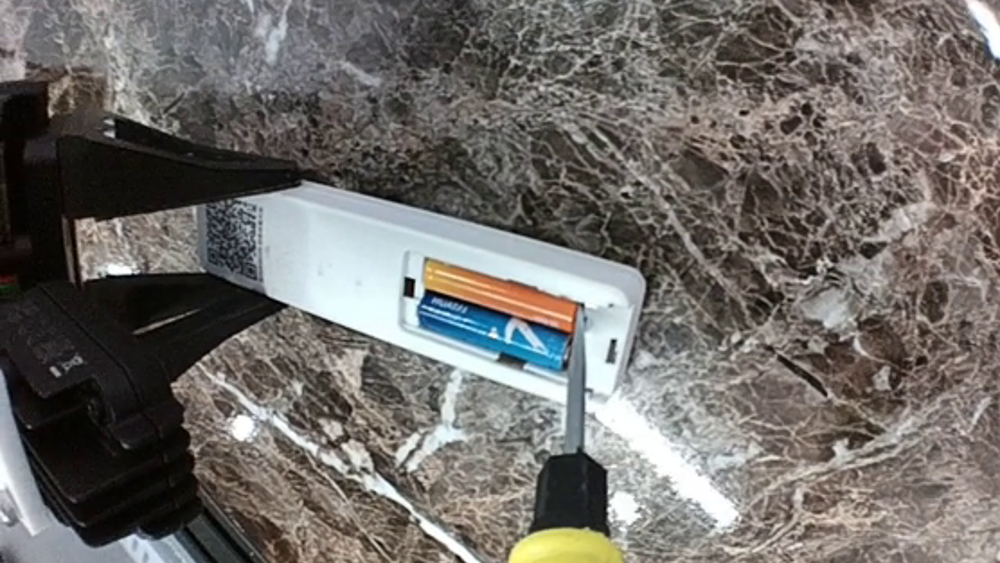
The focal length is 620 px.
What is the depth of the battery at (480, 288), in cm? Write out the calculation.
Physical span ≈ 4.2 cm
Edge pixels: (422, 271), (574, 317)
Apparent span = sqrt((574 - 422)^2 + (317 - 271)^2) = 159 px
Depth = focal length * physical span / apparent span = 620 * 4.2 / 159 = 16.4 cm
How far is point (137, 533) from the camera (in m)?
0.082
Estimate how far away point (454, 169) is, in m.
0.172
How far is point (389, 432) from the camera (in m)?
0.204
